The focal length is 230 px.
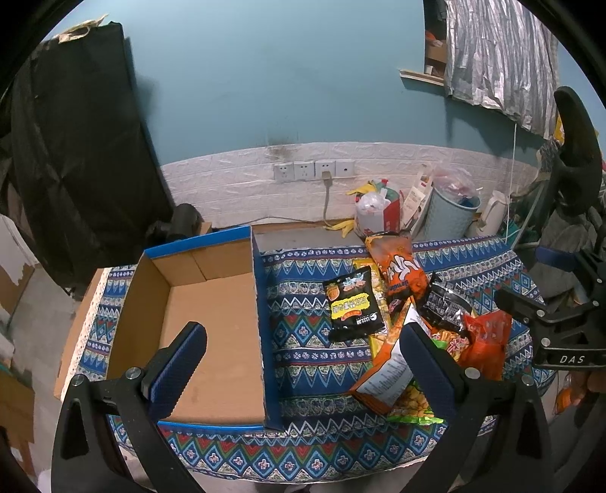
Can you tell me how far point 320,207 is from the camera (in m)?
1.063

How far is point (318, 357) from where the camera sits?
0.329 meters

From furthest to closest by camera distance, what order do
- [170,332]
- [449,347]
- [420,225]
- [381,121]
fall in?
1. [420,225]
2. [381,121]
3. [170,332]
4. [449,347]

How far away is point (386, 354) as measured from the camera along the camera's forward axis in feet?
0.881

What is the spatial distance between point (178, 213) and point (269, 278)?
2.410 feet

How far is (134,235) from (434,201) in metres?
1.224

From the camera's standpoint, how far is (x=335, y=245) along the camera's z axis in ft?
3.442

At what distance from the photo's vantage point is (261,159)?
0.884 metres

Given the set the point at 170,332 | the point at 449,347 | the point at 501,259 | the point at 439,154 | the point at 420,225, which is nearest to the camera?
the point at 449,347

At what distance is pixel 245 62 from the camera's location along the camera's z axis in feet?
1.933

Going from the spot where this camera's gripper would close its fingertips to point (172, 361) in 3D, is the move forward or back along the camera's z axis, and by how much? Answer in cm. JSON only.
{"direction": "back", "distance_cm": 5.9}

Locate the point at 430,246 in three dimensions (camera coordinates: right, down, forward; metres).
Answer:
(0.290, -0.021, 0.467)

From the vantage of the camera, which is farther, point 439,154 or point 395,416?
point 439,154

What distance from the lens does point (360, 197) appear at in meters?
0.867

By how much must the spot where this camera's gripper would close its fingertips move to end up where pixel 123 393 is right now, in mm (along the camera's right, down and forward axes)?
(-59, 11, -81)

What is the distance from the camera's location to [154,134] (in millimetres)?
736

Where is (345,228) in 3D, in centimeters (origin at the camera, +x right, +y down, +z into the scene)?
(20.9, -13.3, 109.3)

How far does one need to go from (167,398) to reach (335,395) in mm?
284

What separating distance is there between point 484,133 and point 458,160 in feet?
0.717

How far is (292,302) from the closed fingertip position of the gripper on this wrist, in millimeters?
263

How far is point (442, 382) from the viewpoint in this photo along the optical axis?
62 mm

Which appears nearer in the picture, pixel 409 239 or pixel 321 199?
pixel 409 239

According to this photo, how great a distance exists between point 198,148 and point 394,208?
32.30 inches

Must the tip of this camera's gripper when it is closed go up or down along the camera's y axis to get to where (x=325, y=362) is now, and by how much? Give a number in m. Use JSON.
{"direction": "down", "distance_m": 0.125}

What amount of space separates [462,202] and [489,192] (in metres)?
0.475

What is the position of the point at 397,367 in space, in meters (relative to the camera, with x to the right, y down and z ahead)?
(0.117, 0.135, 0.243)

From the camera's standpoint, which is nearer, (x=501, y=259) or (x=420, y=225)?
(x=501, y=259)
